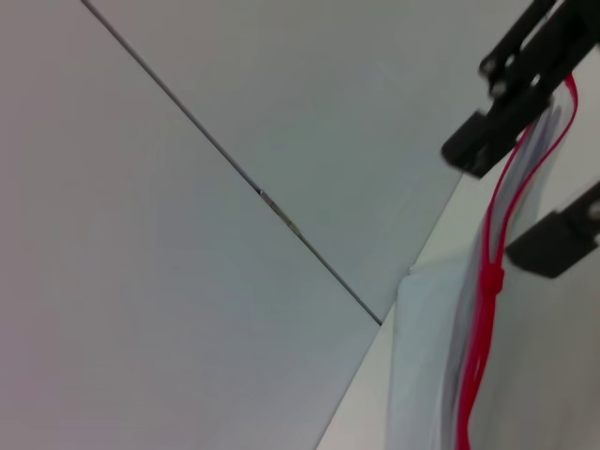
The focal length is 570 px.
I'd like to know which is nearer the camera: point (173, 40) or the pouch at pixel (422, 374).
point (173, 40)
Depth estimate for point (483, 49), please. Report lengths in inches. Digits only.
21.1
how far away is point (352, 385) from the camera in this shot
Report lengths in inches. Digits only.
17.1
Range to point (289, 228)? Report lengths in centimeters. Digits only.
40.0
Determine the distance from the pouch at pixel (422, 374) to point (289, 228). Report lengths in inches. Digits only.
5.4
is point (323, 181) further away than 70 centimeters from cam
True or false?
false
